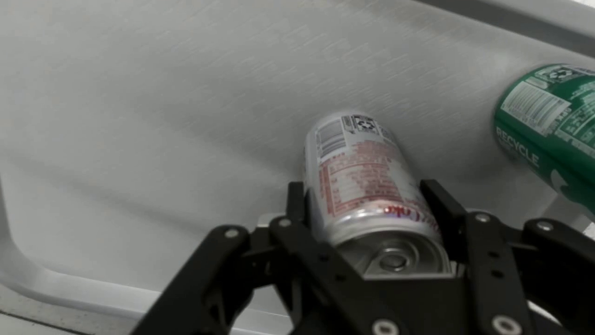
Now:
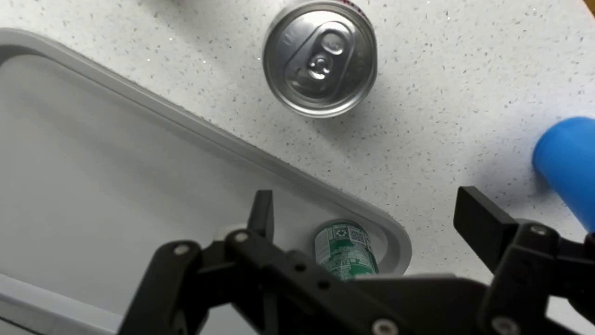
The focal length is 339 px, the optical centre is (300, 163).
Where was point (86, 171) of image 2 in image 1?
[130, 84]
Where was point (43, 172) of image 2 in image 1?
[73, 102]
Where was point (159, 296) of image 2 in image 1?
on the gripper
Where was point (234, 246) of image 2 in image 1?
on the gripper
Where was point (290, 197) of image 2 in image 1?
[453, 45]
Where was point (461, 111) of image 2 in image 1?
out of view
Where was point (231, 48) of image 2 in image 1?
out of view
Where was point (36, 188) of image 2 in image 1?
[70, 131]
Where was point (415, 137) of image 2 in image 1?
out of view
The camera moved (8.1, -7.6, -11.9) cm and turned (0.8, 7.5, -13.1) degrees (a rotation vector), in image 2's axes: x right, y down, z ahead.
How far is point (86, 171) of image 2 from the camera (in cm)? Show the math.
Same point in image 1: (130, 84)
Lens distortion: small
Corrected for the turn = (130, 84) rotated by (-0.8, -7.5, 13.1) degrees = (96, 39)
Shift in y = 39 - 171 = -132 px
Pixels from centre = 39 - 163 = -124 px
Depth = (focal length · move down - pixels from centre · move ahead) / shift = (339 · (-7.6) - (-124) · (-11.9)) / (-132) = (-2576.4 - 1475.6) / (-132) = -4052 / (-132) = 30.7 cm
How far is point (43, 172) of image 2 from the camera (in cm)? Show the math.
Same point in image 1: (73, 102)
Lens distortion: small
Corrected for the turn = (73, 102) rotated by (-0.8, -7.5, 13.1) degrees = (26, 41)
Shift in y = 41 - 172 = -131 px
Pixels from centre = 41 - 163 = -122 px
Depth = (focal length · move down - pixels from centre · move ahead) / shift = (339 · (-7.6) - (-122) · (-11.9)) / (-131) = (-2576.4 - 1451.8) / (-131) = -4028.2 / (-131) = 30.7 cm
